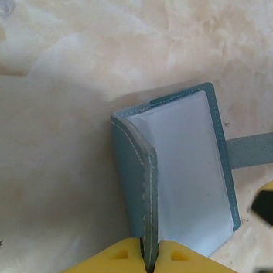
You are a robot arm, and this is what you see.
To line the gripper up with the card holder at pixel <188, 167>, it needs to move 0.8 in right.
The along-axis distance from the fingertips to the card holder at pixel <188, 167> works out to 2.8 in.
